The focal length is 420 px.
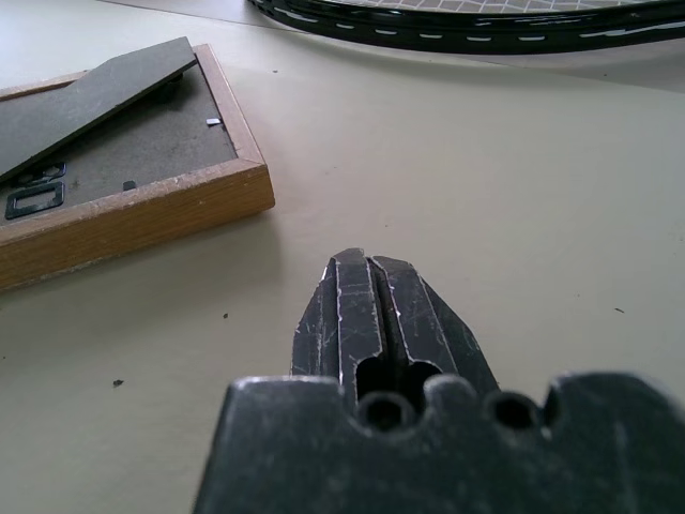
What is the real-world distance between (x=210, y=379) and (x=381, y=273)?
0.208 ft

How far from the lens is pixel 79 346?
0.421 feet

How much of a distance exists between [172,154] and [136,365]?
0.092 metres

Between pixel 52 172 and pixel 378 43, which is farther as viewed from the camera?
pixel 378 43

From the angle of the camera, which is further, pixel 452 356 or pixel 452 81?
pixel 452 81

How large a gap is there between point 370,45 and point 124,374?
241 mm

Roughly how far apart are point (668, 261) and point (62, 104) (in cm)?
25.3

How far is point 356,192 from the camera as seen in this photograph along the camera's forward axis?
169 mm

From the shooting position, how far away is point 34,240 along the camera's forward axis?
13.2 cm

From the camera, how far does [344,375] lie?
0.062m

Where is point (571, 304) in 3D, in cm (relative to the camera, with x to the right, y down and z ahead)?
(7.0, 1.5, 12.6)

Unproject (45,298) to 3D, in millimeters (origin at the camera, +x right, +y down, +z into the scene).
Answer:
(-99, 14, 142)

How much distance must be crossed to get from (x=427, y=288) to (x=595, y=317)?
2.91 inches

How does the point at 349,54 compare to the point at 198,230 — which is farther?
the point at 349,54

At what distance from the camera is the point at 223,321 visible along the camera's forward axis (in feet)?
0.425

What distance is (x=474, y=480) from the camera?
0.161ft

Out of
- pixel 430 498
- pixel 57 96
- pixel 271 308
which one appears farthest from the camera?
pixel 57 96

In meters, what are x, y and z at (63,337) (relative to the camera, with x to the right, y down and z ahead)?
(-0.086, 0.026, 0.131)

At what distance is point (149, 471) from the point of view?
10.2 cm

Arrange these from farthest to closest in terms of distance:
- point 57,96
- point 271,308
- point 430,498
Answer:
point 57,96
point 271,308
point 430,498

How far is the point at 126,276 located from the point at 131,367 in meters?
0.038

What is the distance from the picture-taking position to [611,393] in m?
0.058

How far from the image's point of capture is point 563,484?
4.8 cm
